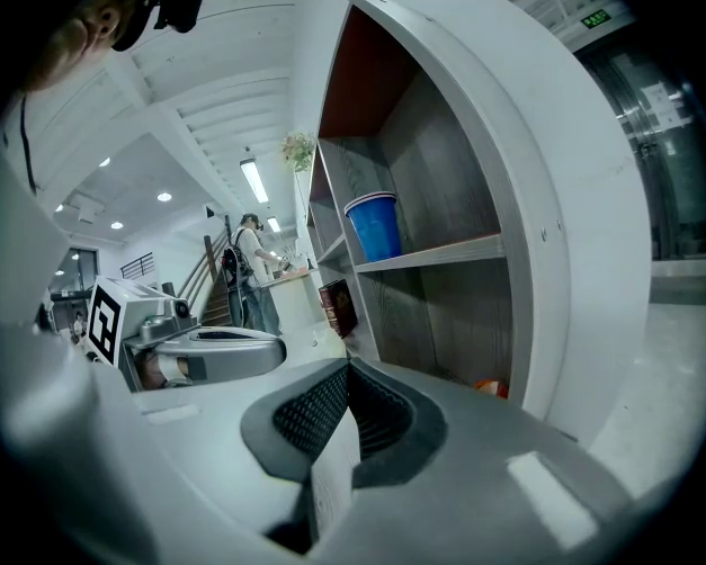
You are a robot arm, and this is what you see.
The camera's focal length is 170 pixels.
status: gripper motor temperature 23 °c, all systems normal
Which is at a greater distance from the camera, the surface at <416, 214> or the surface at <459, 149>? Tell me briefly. Looks like the surface at <416, 214>.
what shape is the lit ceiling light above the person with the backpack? a long thin rectangle
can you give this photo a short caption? gripper beside a shelf in a bright indoor space
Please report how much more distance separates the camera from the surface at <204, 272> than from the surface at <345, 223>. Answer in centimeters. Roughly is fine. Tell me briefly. Around 303 centimetres deeper.
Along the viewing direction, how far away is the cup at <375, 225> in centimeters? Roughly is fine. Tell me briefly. Its depth is about 21 centimetres.
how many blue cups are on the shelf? there is one blue cup on the shelf.
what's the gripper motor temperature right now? the gripper motor is at 23 °c.
